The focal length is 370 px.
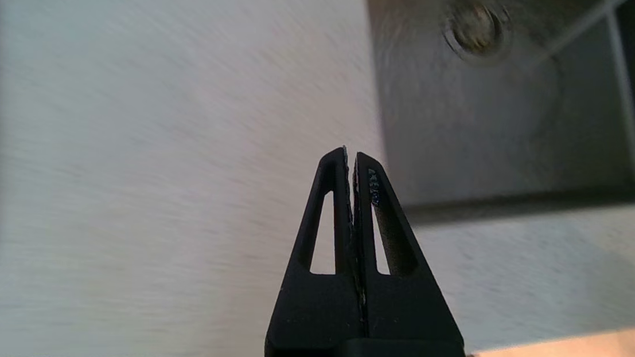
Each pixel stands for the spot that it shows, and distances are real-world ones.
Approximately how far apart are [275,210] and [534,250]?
0.218 meters

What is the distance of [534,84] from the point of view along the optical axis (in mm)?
587

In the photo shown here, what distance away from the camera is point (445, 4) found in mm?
563

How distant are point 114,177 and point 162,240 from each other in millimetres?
57

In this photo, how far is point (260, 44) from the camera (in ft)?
0.943

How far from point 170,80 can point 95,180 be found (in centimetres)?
9.0

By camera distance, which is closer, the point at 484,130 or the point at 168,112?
the point at 168,112

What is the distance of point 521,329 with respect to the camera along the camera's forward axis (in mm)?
295

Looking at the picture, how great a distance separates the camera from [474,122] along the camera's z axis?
0.556 meters

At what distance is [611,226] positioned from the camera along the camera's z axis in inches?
13.01

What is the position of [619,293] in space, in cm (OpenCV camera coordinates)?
(25.6, 9.8, 31.8)

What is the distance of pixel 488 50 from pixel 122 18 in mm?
514

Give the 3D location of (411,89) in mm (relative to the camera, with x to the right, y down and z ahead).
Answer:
(135, -128, 538)

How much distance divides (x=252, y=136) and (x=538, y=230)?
25.0 cm

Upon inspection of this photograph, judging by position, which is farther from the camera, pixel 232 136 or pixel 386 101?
pixel 386 101

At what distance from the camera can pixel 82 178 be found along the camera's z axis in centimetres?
25.7

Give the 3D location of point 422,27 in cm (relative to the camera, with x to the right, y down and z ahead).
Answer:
(15.4, -22.3, 54.9)

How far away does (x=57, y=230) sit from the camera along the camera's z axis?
253 millimetres

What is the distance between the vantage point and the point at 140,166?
26.6cm

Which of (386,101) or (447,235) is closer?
(447,235)

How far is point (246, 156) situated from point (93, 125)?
111mm
